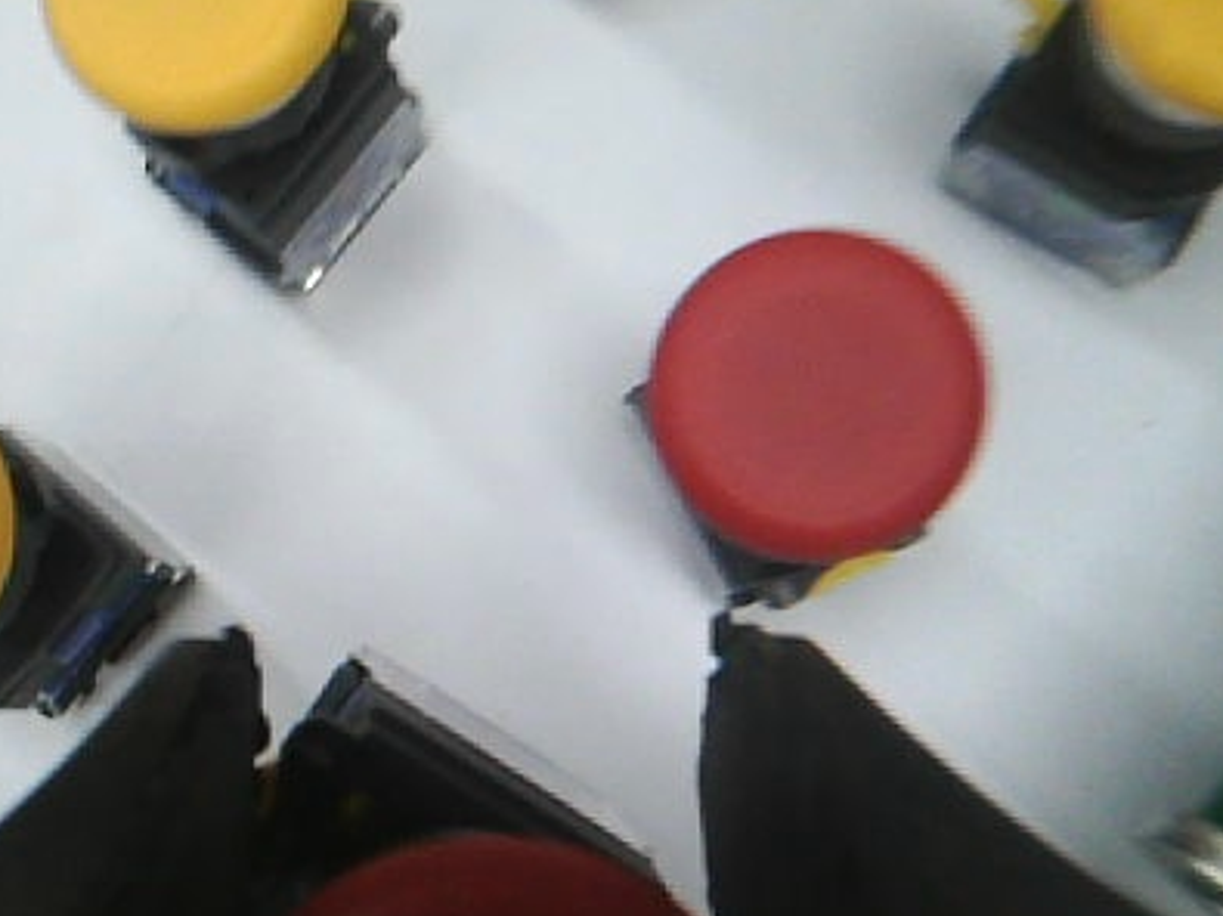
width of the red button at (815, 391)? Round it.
4 centimeters
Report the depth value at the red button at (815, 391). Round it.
17 centimeters
